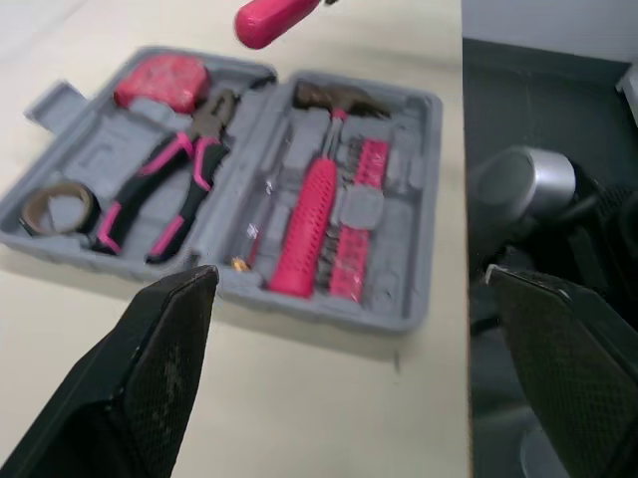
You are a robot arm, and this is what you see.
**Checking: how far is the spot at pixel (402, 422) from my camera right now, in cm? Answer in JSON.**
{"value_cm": 18.3}

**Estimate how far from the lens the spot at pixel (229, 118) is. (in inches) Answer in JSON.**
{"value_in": 10.9}

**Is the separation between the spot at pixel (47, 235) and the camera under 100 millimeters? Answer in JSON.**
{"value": false}

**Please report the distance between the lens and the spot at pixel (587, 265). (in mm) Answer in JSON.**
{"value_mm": 255}

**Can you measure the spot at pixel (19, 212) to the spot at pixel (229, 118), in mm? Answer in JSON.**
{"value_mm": 140}

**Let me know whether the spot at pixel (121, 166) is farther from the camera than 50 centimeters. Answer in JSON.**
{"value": false}

